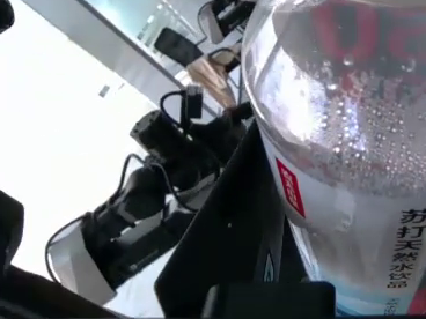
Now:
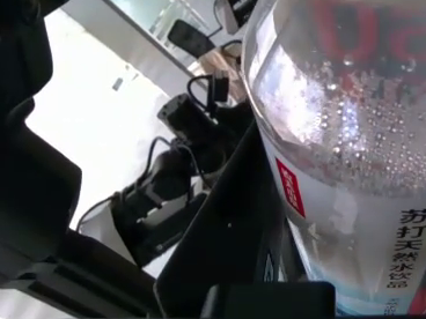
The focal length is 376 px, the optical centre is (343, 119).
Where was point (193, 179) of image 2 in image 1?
[168, 197]
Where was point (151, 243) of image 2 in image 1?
[124, 263]
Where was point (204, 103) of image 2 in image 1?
[177, 120]
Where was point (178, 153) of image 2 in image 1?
[152, 170]
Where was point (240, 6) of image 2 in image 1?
[224, 15]
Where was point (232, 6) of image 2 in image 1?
[216, 15]
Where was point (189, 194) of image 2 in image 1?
[164, 212]
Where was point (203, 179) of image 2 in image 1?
[176, 198]
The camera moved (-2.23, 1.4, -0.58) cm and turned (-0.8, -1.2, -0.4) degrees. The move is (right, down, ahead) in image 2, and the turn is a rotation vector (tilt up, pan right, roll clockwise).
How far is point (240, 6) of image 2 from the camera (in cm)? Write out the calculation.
In image 1: (224, 15)
Lens distortion: small
Corrected for the turn = (224, 15) rotated by (0.8, 1.2, 0.4) degrees = (233, 9)
Shift in x = 233 − 240 = -7 px, too small to triangulate
Depth ≈ 136.4 cm
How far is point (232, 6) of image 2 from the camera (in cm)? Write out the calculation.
In image 1: (216, 15)
Lens distortion: small
Corrected for the turn = (216, 15) rotated by (0.8, 1.2, 0.4) degrees = (225, 9)
Shift in x = 225 − 232 = -7 px, too small to triangulate
Depth ≈ 136.2 cm
